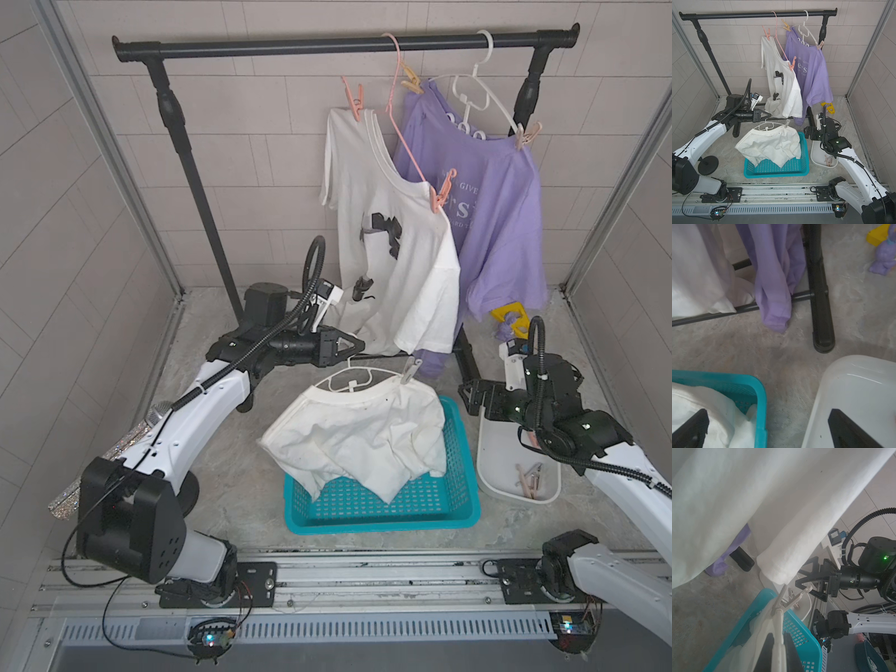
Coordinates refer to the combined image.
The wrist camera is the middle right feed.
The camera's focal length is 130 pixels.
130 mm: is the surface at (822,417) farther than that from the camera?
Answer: Yes
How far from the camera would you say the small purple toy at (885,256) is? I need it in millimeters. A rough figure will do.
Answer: 263
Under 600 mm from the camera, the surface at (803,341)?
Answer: Yes
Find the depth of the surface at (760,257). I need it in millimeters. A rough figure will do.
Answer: 169
